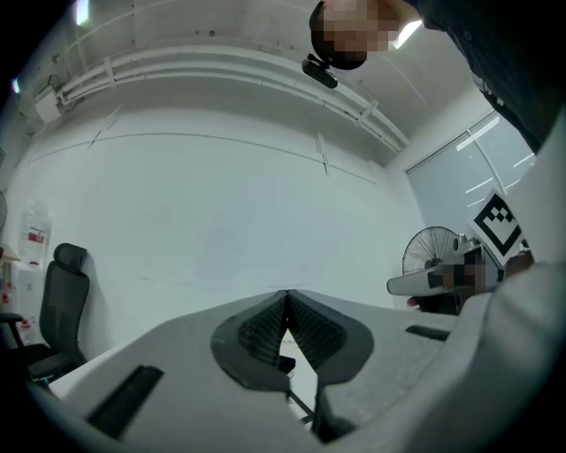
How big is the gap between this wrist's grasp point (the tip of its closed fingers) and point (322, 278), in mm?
860

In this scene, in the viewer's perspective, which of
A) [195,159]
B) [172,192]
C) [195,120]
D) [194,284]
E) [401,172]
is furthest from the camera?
[401,172]

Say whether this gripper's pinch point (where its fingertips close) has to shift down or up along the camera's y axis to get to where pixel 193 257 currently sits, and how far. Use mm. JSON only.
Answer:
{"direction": "down", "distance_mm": 125}

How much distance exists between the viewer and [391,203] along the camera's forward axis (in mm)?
1537

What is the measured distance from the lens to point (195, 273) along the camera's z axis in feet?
2.05

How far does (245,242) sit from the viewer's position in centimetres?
76.9

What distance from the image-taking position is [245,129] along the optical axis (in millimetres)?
1057

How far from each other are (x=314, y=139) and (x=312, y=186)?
718mm

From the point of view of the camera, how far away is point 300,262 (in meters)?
0.85

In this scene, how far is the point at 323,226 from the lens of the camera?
999mm

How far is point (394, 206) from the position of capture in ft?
5.12

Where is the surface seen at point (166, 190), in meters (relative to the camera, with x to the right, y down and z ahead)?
(-0.747, -0.224, 0.682)

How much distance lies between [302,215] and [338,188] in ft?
1.78

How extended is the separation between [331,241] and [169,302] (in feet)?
3.66

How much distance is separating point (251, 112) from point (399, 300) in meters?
2.63

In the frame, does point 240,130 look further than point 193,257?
Yes

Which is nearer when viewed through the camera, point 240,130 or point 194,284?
point 194,284

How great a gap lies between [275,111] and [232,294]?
187.0cm

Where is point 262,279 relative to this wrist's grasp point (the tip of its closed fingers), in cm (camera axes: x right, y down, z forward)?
(-12.9, 25.8, 62.8)

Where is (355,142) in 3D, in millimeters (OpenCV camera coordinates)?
(1160, -1335, 1771)

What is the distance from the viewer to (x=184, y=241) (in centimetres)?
64.8

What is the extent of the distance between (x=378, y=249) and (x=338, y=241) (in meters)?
0.54

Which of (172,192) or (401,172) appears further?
(401,172)

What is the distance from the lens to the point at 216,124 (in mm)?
973

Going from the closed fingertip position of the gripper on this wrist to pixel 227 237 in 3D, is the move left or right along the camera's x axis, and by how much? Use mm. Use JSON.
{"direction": "left", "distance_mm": 331}

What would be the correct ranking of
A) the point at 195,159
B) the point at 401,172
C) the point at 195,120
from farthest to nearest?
the point at 401,172 → the point at 195,120 → the point at 195,159

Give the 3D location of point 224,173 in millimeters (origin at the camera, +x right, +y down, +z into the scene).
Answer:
(-411, -361, 853)
